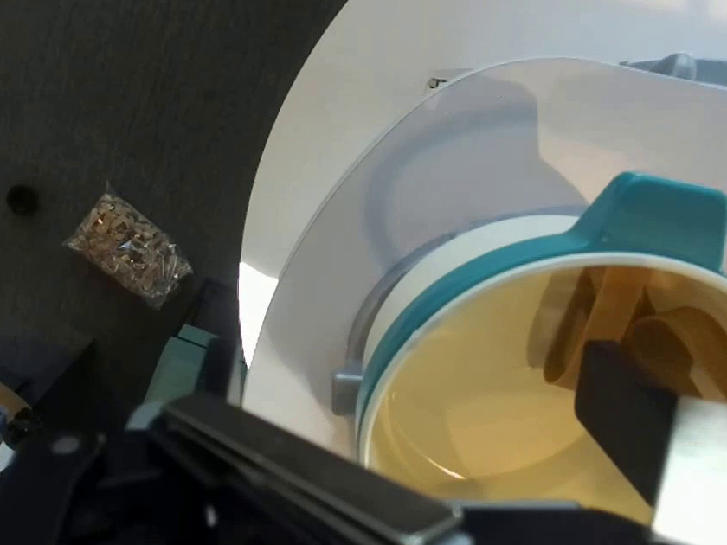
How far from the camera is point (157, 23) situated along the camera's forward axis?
132.8 centimetres

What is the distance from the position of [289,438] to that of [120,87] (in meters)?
1.437

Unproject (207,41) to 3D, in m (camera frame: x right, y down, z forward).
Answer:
(-0.338, -0.499, 1.343)

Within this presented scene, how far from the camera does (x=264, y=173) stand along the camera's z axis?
0.975 feet

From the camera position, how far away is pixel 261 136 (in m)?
1.402

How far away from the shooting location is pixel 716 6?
0.303 meters

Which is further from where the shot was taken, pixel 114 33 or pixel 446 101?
pixel 114 33

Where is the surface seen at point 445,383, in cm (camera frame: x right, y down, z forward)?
(2.9, 4.1, 23.7)

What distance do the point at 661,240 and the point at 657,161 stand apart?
7.9cm

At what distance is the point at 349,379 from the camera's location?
237 mm

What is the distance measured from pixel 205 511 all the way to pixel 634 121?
0.203 m

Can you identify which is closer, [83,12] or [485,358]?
[485,358]

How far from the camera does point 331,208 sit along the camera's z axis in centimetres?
24.3

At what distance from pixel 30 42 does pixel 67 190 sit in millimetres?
331

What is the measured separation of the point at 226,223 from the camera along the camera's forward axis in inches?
57.11

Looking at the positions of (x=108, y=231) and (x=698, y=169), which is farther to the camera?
(x=108, y=231)

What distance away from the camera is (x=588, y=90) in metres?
0.235
